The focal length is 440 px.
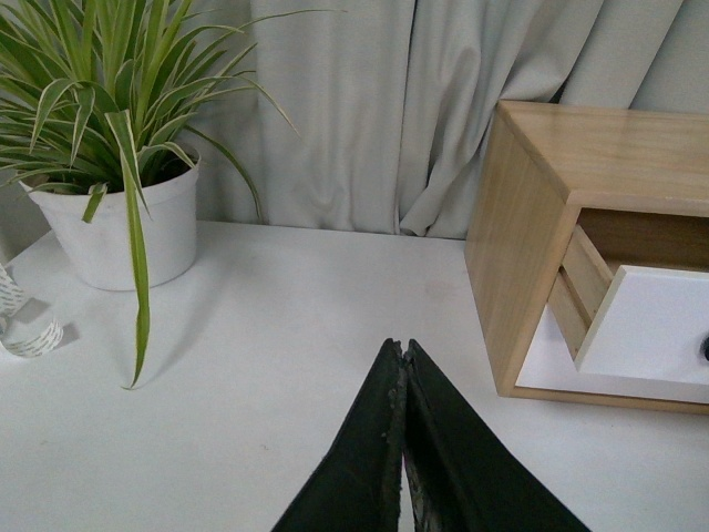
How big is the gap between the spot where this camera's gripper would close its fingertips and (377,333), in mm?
382

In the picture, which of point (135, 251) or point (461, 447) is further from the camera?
point (135, 251)

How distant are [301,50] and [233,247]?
263mm

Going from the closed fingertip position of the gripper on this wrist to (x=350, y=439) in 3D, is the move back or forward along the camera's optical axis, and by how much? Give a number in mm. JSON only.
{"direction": "back", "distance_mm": 34}

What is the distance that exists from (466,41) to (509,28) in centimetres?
4.3

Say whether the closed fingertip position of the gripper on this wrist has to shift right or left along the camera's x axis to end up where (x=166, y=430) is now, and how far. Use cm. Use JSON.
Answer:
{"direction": "left", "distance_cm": 16.6}

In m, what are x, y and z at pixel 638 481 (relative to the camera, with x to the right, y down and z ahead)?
(0.227, 0.167, 0.349)

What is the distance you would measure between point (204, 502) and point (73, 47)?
0.412m

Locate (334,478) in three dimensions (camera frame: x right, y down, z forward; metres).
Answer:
(-0.003, 0.029, 0.061)

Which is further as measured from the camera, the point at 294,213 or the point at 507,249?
the point at 294,213

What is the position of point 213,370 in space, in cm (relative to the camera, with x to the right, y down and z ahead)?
(-13.5, 9.4, 42.1)

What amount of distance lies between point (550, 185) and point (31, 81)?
42.6 centimetres

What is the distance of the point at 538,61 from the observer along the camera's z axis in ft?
1.594

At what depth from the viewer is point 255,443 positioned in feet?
1.182

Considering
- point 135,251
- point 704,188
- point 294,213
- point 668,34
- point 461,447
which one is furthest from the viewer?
point 294,213

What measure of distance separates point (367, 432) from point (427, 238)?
0.601m

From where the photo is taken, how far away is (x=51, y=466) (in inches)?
13.15

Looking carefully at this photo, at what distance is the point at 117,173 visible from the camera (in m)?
0.427

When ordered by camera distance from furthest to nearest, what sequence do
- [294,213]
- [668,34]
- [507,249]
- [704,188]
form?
[294,213] > [668,34] > [507,249] > [704,188]

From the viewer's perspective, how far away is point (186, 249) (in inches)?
20.79

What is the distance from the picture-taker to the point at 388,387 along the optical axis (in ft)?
0.259

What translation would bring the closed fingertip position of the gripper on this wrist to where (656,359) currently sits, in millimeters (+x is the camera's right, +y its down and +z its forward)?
(173, 35, 163)

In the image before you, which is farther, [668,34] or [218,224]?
[218,224]

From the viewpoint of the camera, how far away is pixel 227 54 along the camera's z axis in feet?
1.652

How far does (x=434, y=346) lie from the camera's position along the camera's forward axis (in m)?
0.466

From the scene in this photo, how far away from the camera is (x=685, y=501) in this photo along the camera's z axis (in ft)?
1.113

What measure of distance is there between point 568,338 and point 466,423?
0.261 meters
